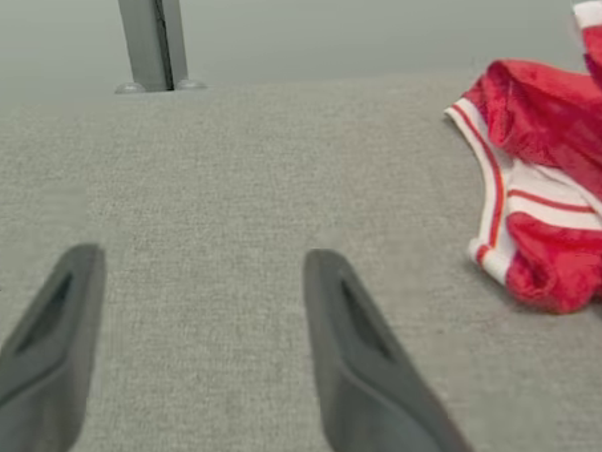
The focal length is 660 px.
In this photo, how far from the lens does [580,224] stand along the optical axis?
0.272 metres

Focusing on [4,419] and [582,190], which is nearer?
[4,419]

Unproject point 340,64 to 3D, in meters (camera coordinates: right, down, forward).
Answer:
(0.041, -0.178, 0.726)

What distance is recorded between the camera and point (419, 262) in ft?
0.885

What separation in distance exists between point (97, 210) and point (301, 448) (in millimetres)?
157

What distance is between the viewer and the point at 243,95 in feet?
1.412

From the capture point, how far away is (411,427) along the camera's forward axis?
8.0 centimetres

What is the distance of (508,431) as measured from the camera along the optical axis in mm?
208

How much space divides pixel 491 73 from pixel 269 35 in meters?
0.391

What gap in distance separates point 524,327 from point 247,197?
0.133m

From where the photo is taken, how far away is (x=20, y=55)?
27.42 inches

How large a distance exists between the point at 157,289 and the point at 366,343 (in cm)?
17.6

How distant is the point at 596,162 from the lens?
0.978 feet

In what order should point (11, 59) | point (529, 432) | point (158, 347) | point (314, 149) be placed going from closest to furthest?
point (529, 432) → point (158, 347) → point (314, 149) → point (11, 59)

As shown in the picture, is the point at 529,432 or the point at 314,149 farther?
the point at 314,149

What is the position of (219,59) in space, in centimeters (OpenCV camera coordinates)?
(-9.1, -18.6, 71.7)

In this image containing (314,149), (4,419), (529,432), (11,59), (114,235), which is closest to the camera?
(4,419)

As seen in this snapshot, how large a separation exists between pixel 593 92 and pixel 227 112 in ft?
0.645

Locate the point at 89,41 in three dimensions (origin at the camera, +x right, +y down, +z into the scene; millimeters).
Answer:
(-233, -204, 692)

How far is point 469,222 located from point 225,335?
122mm

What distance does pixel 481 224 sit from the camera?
293 mm

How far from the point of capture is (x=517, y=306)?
251 mm

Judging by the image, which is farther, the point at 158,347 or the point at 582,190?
the point at 582,190
